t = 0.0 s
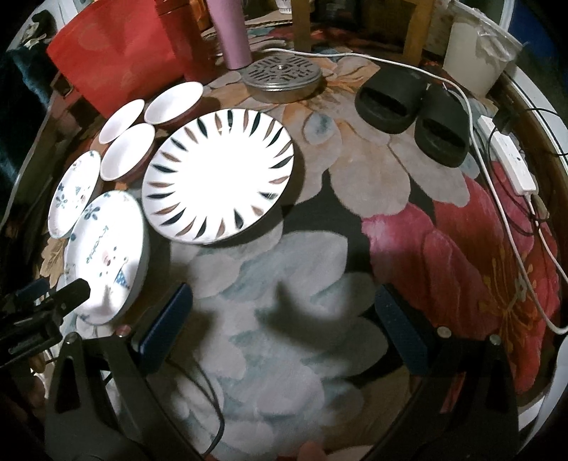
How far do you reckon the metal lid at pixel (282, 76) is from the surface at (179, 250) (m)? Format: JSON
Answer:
{"answer_m": 0.30}
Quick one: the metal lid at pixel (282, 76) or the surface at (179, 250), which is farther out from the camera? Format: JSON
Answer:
{"answer": "metal lid at pixel (282, 76)"}
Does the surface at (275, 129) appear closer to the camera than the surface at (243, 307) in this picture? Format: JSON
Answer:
{"answer": false}
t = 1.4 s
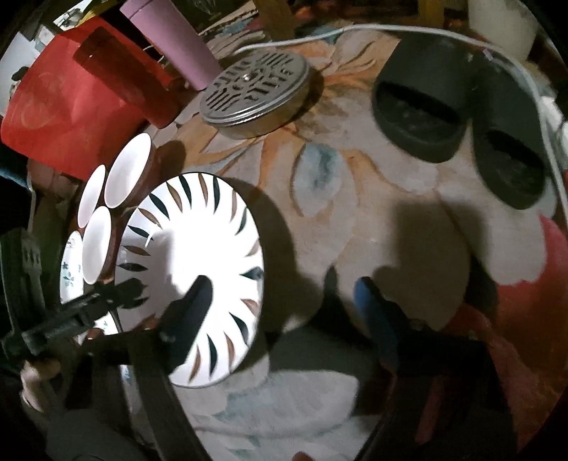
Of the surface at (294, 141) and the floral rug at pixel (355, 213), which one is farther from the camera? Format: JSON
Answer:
{"answer": "surface at (294, 141)"}
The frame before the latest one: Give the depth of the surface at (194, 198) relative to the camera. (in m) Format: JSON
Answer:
{"answer_m": 0.26}
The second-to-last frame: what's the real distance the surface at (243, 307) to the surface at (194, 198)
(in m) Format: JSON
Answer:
{"answer_m": 0.14}
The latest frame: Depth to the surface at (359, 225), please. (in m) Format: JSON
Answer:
{"answer_m": 0.16}
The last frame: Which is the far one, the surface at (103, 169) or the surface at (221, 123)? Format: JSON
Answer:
{"answer": "surface at (103, 169)"}
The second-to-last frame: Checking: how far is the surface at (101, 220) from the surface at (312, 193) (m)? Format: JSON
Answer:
{"answer_m": 0.31}
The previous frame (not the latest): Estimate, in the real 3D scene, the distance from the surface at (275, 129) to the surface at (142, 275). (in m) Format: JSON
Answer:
{"answer_m": 0.24}
